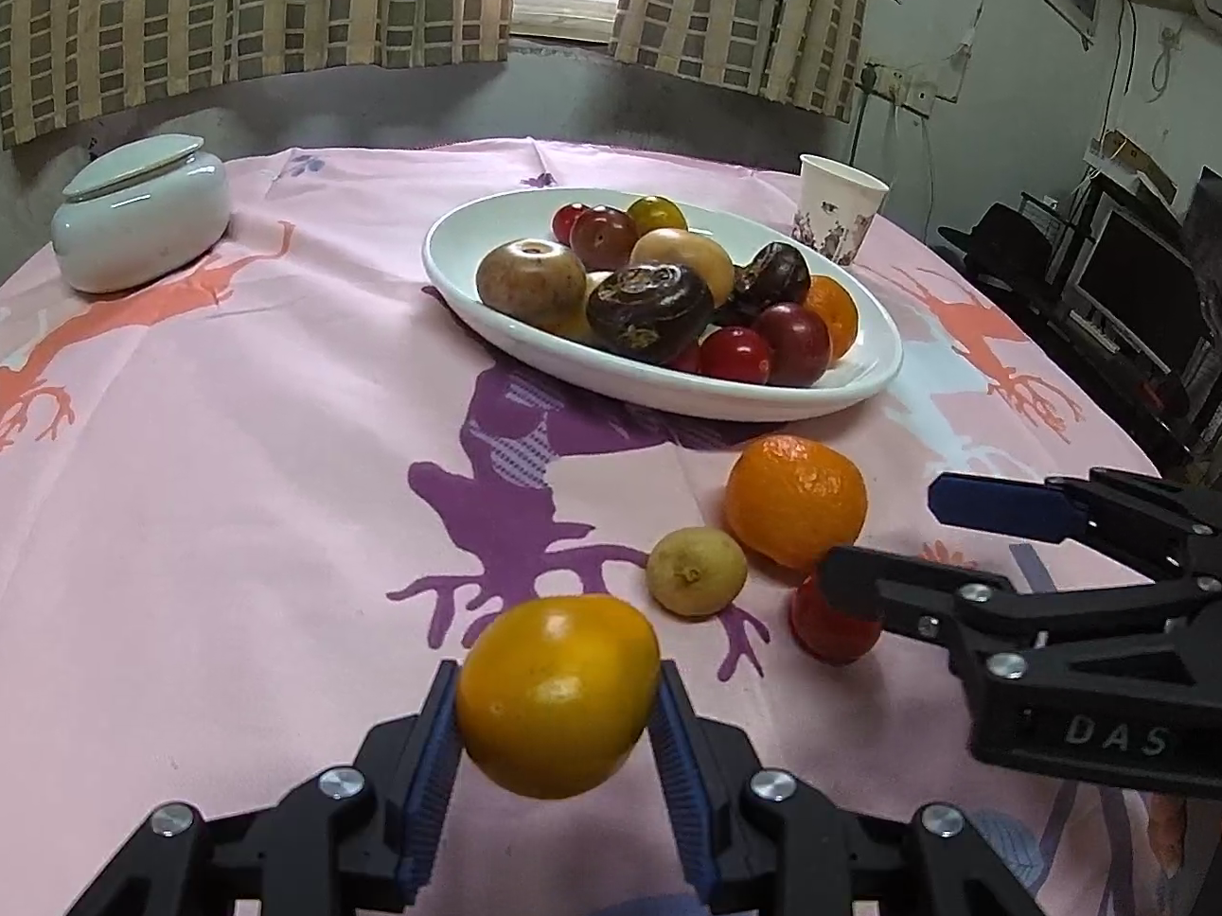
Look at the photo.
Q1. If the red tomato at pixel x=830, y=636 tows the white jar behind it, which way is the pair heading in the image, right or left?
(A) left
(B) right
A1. (B) right

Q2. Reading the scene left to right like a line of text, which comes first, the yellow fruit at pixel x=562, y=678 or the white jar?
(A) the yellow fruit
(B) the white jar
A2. (B) the white jar

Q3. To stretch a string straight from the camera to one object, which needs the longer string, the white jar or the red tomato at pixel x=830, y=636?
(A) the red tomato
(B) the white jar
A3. (B) the white jar

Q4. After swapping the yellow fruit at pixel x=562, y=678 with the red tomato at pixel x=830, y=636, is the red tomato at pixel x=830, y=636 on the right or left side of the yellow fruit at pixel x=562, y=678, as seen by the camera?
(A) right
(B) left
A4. (B) left

